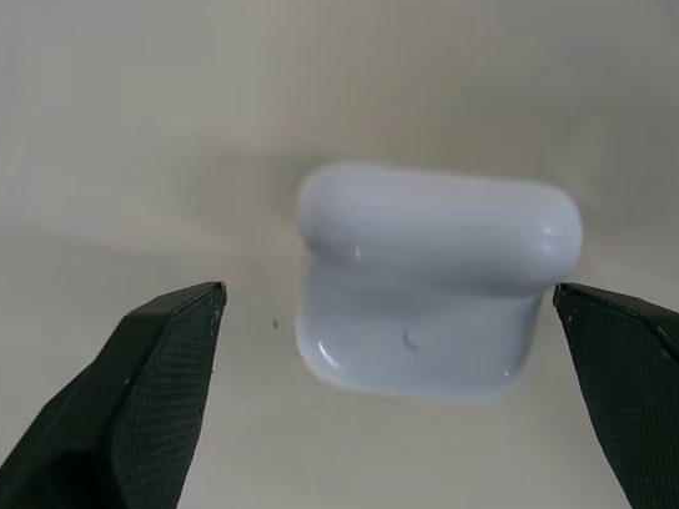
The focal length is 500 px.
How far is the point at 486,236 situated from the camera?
8.9 cm

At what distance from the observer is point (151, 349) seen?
0.222ft

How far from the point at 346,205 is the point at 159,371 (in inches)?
1.73

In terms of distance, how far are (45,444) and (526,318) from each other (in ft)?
0.255

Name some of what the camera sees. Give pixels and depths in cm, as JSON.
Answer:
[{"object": "closed white case", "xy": [433, 281], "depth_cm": 9.3}]

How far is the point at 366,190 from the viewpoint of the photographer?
0.308 feet

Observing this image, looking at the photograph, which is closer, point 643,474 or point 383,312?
point 643,474

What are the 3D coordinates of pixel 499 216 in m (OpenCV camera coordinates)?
(0.030, -0.007, 0.090)

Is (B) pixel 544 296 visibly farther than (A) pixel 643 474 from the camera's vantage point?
Yes

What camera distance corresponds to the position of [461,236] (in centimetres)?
9.0

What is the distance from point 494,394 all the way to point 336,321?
3.8 cm

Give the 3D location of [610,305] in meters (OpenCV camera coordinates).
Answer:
(0.045, 0.008, 0.080)

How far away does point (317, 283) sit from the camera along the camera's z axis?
10.1 centimetres

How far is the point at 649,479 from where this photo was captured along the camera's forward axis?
68mm

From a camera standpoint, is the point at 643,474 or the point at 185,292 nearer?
the point at 643,474

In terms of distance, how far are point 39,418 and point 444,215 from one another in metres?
0.069

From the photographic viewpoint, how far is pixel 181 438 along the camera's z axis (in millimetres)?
79

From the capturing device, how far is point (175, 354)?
75 millimetres
